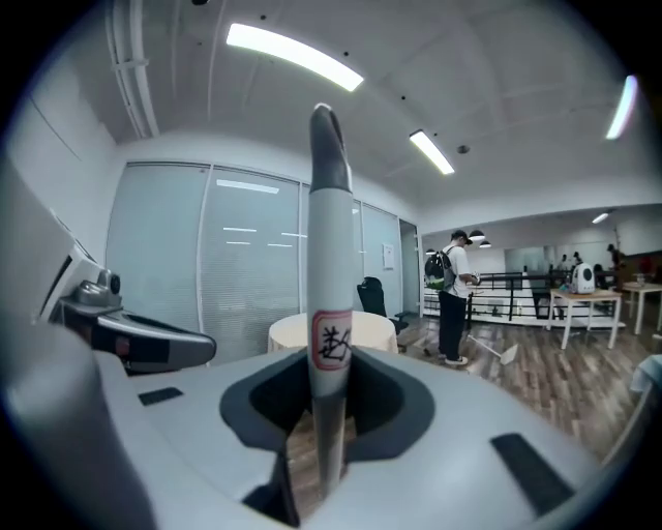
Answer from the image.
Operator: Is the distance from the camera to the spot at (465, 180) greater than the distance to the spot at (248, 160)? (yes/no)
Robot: Yes
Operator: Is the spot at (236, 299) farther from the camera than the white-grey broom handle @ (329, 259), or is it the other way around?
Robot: The spot at (236, 299)
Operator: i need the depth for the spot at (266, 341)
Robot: 162 centimeters
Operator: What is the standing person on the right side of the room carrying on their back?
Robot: A backpack
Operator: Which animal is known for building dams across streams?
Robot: Beavers are known for building dams across streams.
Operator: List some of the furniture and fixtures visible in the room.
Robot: Round table, dark chair, white-legged tables, ceiling lights, glass panels, railing
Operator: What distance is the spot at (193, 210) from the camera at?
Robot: 126 centimeters
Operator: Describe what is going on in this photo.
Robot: A wide-angle camera looks past pale grey robot parts and an upright white and grey stick-like object into a bright indoor room. Frosted glass panels line the left side, and a person in dark trousers stands on the wood-look floor to the right. Tables and a railing can be seen farther back.
